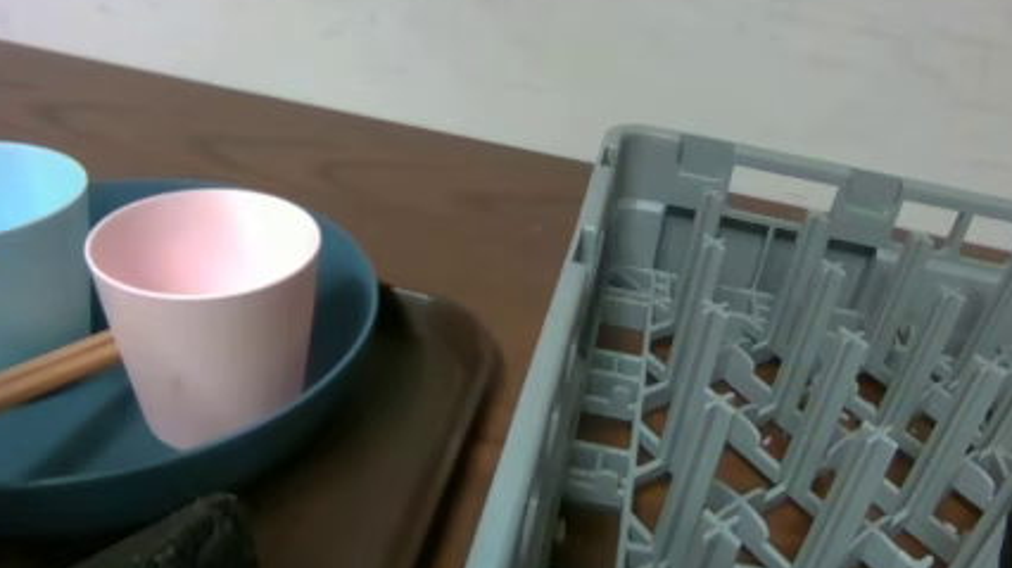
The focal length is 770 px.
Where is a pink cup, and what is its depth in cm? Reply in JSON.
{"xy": [203, 253], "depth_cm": 30.3}
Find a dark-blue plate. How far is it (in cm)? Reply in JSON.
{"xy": [77, 455], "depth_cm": 28.4}
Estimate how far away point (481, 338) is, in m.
0.390
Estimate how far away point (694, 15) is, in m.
0.547
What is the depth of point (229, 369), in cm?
26.2
